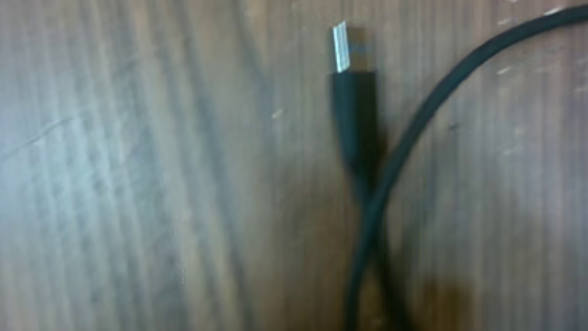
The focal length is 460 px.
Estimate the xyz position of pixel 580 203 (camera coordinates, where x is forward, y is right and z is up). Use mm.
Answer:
(134, 77, -11)

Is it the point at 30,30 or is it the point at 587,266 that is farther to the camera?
the point at 30,30

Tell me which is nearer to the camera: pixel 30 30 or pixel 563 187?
pixel 563 187

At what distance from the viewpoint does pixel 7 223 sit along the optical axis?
155 mm

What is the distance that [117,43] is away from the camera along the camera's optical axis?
0.497 feet

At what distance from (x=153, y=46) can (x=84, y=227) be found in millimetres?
65

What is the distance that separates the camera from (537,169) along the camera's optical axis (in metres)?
0.136

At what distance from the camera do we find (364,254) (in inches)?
5.50

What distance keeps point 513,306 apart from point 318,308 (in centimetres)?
5.4

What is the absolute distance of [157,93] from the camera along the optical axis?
0.490 feet

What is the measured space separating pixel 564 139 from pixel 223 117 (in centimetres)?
9.7

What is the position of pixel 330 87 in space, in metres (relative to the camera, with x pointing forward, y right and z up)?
(0.143, 0.010, 0.023)

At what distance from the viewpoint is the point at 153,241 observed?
148 millimetres

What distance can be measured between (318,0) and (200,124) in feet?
0.171

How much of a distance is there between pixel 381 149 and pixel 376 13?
0.131 ft

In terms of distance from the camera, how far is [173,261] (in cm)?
14.7

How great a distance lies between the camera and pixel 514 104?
0.137m

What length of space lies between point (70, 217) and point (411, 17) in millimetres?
127

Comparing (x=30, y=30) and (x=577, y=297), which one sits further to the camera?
(x=30, y=30)

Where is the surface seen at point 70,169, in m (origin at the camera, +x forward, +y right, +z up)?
(0.152, -0.077, -0.001)

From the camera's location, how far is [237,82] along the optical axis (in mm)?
146
